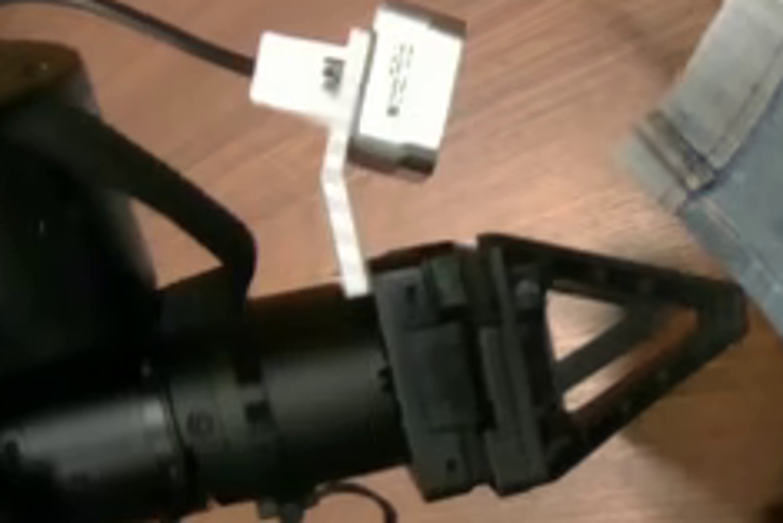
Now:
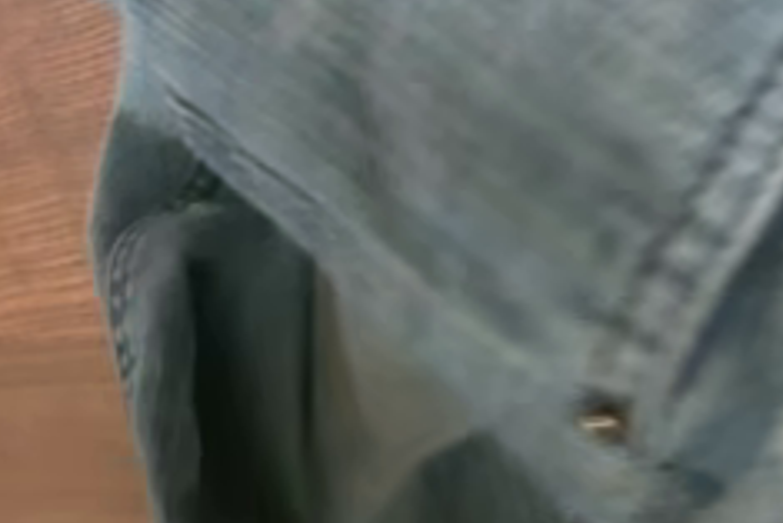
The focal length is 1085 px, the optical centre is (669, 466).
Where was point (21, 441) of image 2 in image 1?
hidden
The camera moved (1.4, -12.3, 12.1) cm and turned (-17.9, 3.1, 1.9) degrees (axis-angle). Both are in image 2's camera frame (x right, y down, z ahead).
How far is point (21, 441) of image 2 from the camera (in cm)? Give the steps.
Same point in image 1: hidden, so can't triangulate
Estimated depth ≈ 36.9 cm
